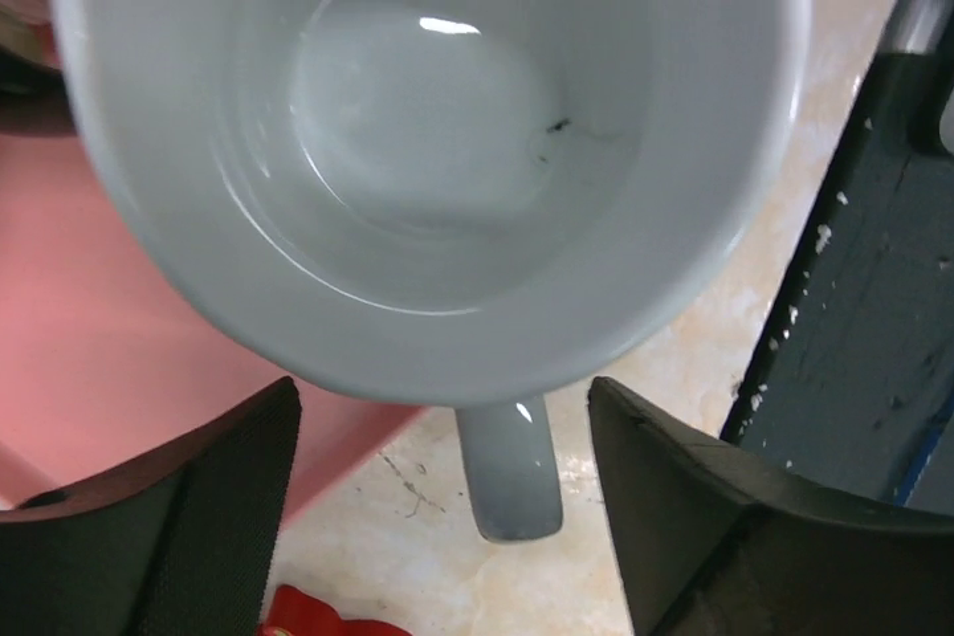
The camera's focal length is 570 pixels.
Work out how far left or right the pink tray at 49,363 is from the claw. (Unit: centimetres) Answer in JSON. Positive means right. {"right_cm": -11.9}
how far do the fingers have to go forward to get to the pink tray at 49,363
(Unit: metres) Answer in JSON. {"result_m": 0.018}
